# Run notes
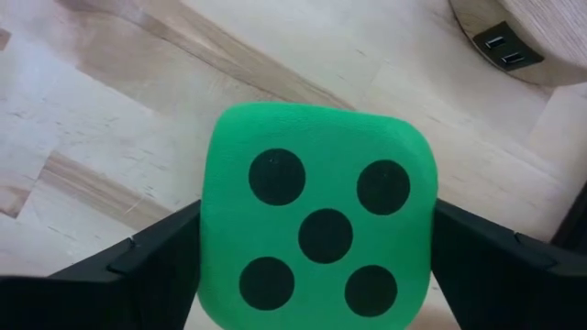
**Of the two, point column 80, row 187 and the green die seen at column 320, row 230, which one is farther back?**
point column 80, row 187

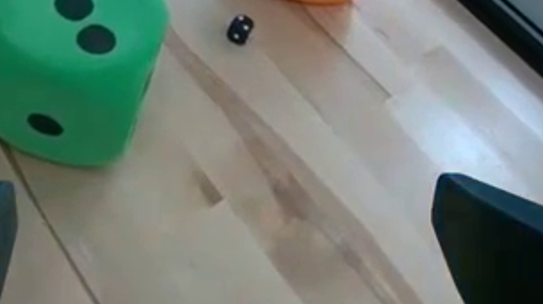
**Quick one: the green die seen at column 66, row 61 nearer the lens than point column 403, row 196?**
yes

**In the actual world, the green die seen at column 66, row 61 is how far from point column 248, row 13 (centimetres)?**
18.5

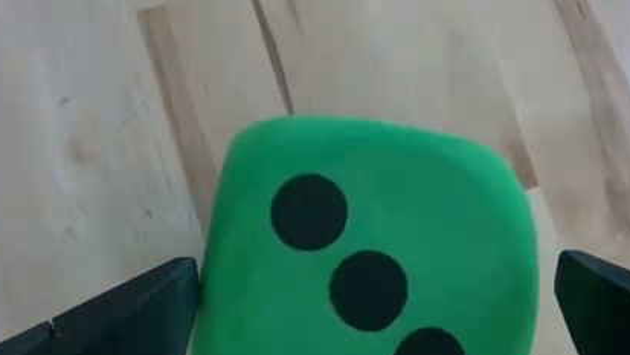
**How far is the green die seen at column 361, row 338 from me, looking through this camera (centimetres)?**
10.7

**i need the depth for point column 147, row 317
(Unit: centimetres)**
8.4

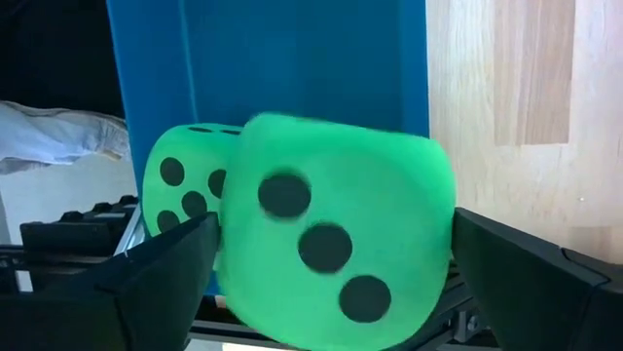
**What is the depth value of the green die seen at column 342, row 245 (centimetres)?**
9.7

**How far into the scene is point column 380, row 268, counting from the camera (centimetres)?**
9.6

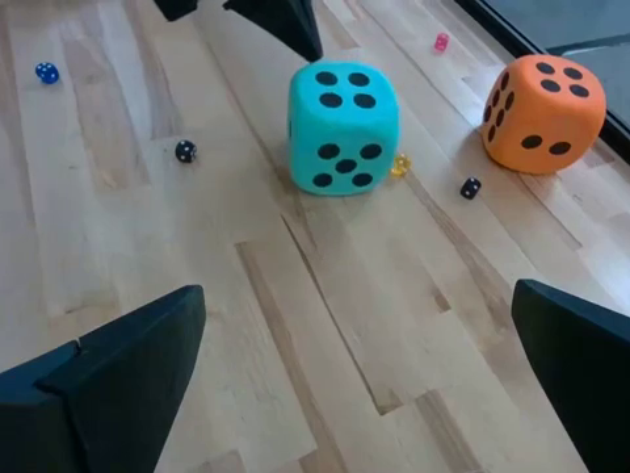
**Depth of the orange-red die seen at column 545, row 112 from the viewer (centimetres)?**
34.8

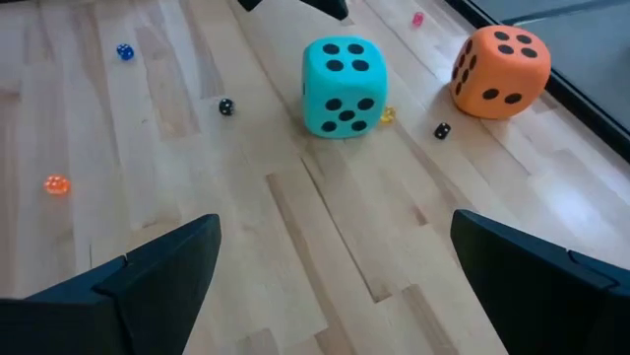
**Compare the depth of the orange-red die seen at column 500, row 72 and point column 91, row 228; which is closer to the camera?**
point column 91, row 228

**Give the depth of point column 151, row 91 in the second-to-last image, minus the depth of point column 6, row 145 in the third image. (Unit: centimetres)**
23.2

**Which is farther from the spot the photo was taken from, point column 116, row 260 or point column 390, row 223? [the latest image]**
point column 390, row 223

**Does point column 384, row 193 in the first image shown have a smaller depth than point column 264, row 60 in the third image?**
yes

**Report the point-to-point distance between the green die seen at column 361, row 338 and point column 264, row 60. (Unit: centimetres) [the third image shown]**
12.3

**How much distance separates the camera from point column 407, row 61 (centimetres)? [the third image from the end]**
21.7

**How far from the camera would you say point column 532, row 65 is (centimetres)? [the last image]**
33.5

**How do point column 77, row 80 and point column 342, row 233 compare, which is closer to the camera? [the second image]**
point column 77, row 80

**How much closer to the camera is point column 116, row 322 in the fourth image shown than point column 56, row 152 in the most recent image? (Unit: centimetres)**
27.1

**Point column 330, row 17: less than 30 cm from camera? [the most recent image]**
no

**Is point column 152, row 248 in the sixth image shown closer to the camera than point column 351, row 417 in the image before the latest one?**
yes

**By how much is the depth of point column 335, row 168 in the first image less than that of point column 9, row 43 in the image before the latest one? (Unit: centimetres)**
34.5

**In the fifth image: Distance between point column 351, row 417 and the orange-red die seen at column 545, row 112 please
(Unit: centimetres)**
28.6

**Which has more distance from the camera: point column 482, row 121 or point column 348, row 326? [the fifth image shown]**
point column 482, row 121

